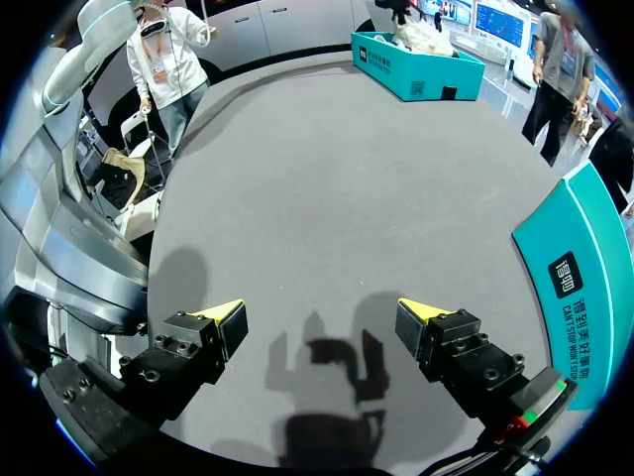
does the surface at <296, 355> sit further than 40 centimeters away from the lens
no
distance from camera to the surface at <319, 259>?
The surface at <319, 259> is at a depth of 26.4 centimeters.
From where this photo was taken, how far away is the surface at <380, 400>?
The depth at the surface at <380, 400> is 16.8 centimeters.
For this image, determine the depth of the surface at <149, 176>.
The surface at <149, 176> is at a depth of 170.1 centimeters.
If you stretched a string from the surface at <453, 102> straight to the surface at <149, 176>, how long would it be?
The segment joining the surface at <453, 102> and the surface at <149, 176> has a length of 262.4 centimeters.
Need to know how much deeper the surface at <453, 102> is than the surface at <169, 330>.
Subtracting the depth of the surface at <169, 330> from that of the surface at <453, 102> gives 36.7 centimeters.
